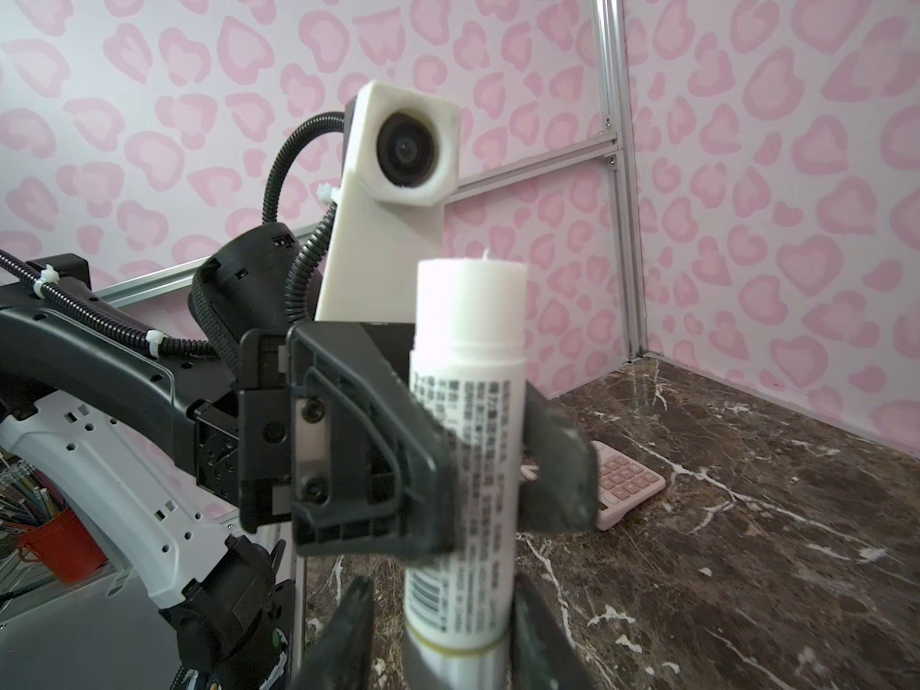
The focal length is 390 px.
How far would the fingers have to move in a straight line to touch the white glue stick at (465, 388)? 47 mm.
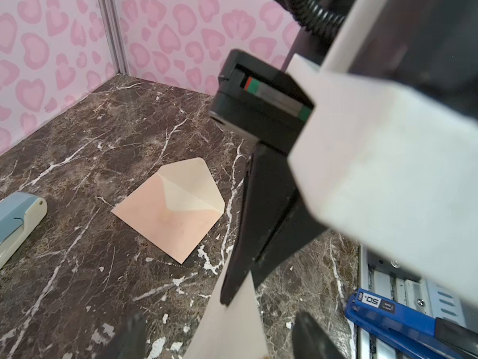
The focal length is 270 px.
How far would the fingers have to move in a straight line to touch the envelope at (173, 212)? 381 mm.
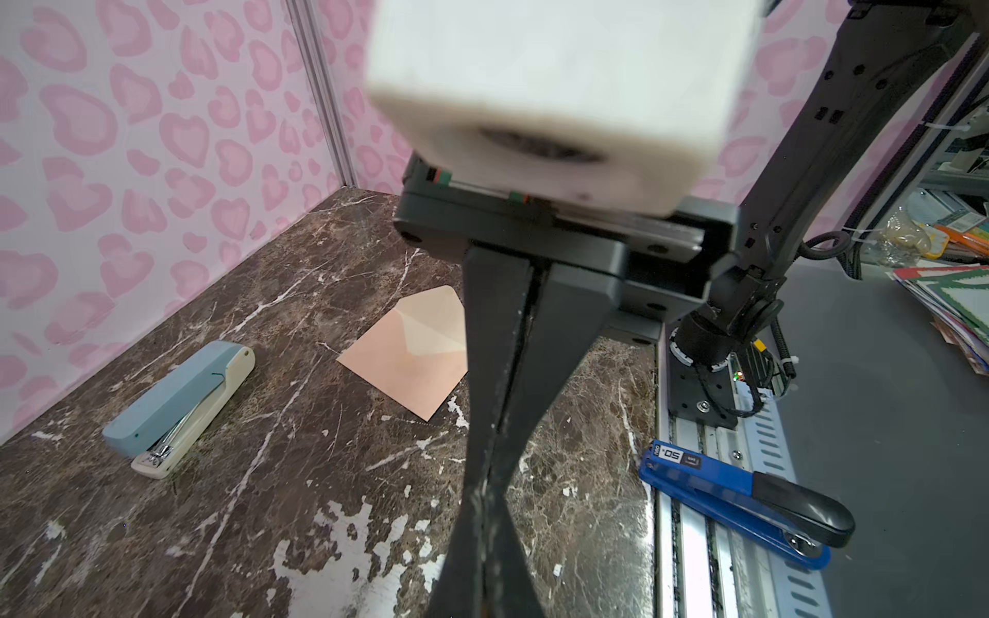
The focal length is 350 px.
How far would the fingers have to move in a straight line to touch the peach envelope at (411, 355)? 392 mm.
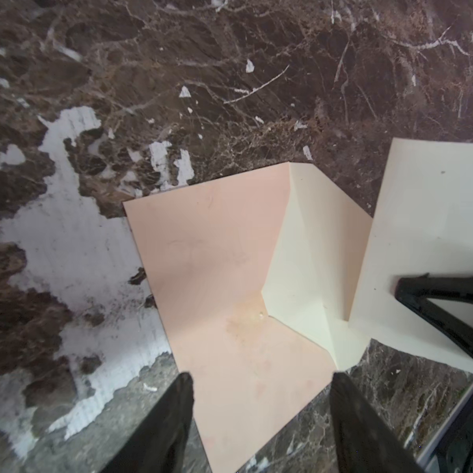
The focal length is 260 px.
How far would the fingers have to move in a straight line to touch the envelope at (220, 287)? 74 mm.
